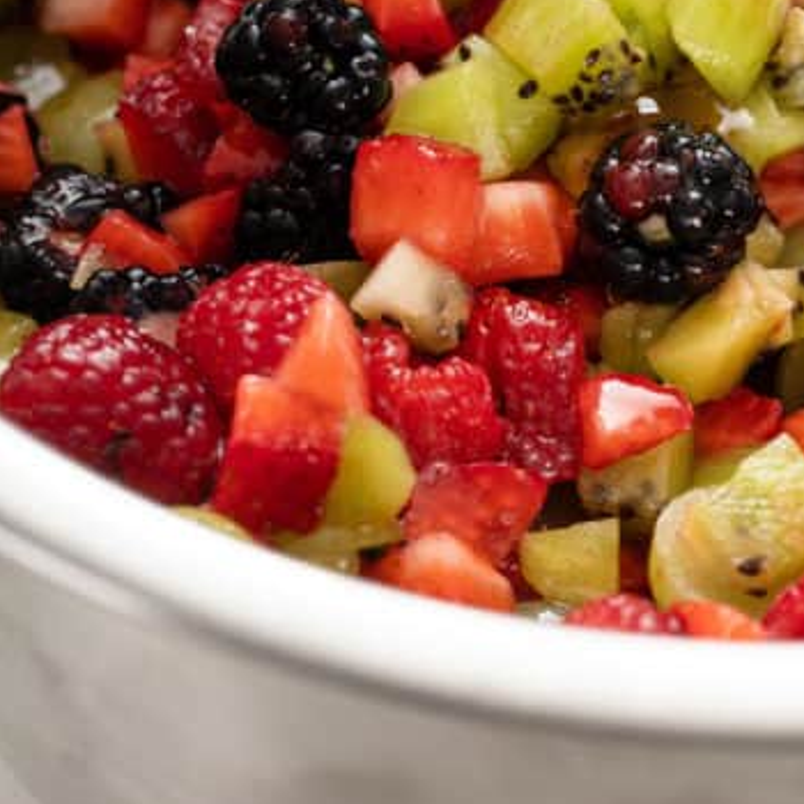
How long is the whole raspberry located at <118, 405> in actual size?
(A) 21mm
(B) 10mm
(A)

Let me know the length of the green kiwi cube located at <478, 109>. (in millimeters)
17mm

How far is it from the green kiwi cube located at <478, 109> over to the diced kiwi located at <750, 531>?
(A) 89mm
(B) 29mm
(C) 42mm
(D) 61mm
(D)

